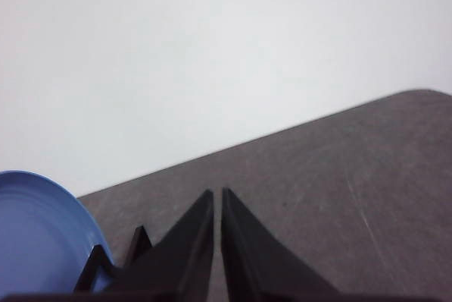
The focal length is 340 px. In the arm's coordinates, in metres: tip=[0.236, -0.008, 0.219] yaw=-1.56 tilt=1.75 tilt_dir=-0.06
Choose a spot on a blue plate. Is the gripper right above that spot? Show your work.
Blue plate: pixel (32, 235)
Where the gripper would land: below the picture
Gap right in the picture: about -0.237 m
Gap up in the picture: about 0.229 m
Picture right, in the arm's axes = (cos(yaw), sin(yaw)) = (cos(-1.56), sin(-1.56)) = (0.011, -1.000)
Picture up, in the arm's axes = (-sin(yaw), cos(yaw)) = (1.000, 0.011)
Move = gap right * picture right + gap up * picture up = -0.237 * (0.011, -1.000) + 0.229 * (1.000, 0.011) = (0.226, 0.240) m
New position = tip + move = (0.236, -0.008) + (0.226, 0.240) = (0.462, 0.232) m
Length of the move = sqrt(0.226^2 + 0.240^2) = 0.330 m
Lined up (within 0.02 m)? 0.330 >= 0.02, so no
